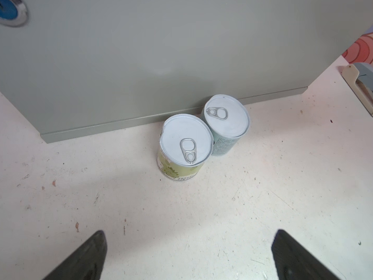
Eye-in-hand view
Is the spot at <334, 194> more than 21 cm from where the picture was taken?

Yes.

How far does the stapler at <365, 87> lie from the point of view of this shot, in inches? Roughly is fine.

18 in.

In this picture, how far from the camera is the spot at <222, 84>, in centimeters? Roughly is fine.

29 cm.

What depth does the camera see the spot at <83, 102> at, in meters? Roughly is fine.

0.22 m.

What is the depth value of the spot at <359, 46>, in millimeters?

572 mm.

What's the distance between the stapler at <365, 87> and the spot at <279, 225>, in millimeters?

465 mm.

